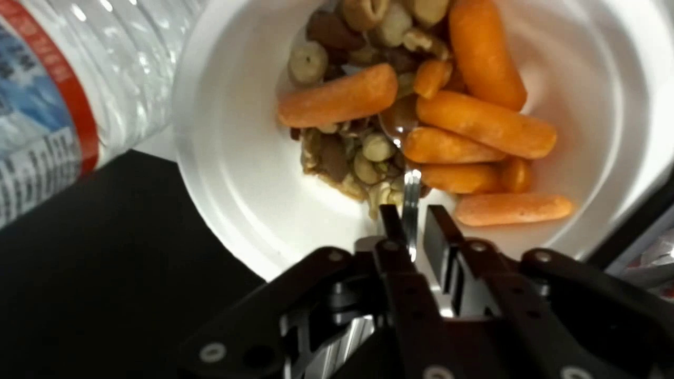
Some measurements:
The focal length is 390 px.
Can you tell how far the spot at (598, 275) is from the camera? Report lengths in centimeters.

About 11.1 cm.

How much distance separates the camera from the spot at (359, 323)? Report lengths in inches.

About 8.2 in.

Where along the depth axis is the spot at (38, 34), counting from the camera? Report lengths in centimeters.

About 8.4 cm.

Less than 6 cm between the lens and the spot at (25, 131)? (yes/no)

No.

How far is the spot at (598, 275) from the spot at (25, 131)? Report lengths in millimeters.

About 147 mm.

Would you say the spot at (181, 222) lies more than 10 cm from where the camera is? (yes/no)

Yes.

